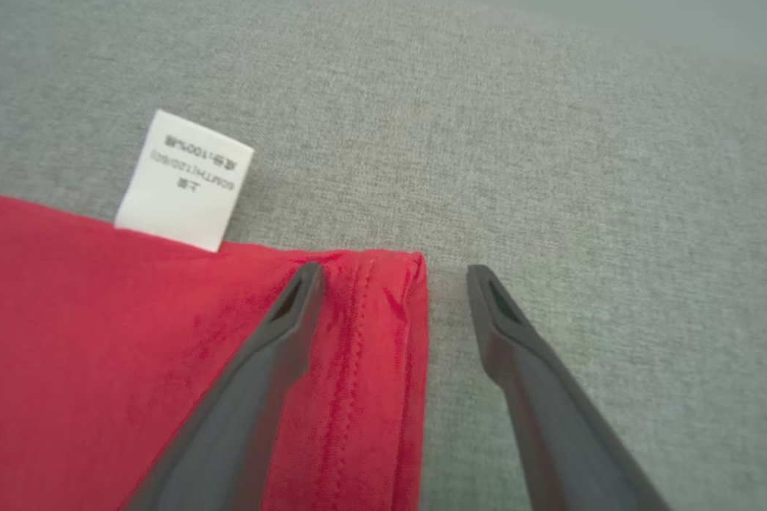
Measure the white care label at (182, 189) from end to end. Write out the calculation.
Real size ≈ 3.2 cm
Opposite edges: (165, 237), (206, 128)
Size in pixels = sqrt((206 - 165)^2 + (237 - 128)^2) = 116 px
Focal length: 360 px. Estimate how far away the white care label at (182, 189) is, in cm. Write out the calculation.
Distance from the camera = focal length * real size / size in pixels = 360 * 3.2 / 116 = 9.9 cm
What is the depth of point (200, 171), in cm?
9.5
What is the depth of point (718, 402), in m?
0.101
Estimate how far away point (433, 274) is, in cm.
11.0
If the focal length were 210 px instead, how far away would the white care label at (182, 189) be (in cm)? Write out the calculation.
Distance from the camera = focal length * real size / size in pixels = 210 * 3.2 / 116 = 5.8 cm
